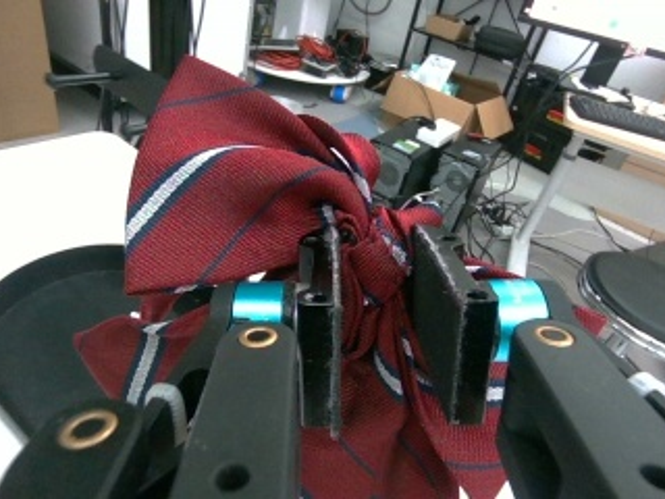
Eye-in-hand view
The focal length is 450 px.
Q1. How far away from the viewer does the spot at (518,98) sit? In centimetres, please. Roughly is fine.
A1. 258

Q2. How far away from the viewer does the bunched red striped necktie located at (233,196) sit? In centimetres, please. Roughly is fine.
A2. 10

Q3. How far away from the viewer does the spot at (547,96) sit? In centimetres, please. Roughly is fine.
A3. 243

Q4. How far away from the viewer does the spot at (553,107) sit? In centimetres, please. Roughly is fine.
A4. 245

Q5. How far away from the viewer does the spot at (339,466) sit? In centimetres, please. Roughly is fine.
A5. 11

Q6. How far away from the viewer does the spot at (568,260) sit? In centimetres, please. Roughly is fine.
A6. 188

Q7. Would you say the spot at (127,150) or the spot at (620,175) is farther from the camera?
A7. spot at (620,175)

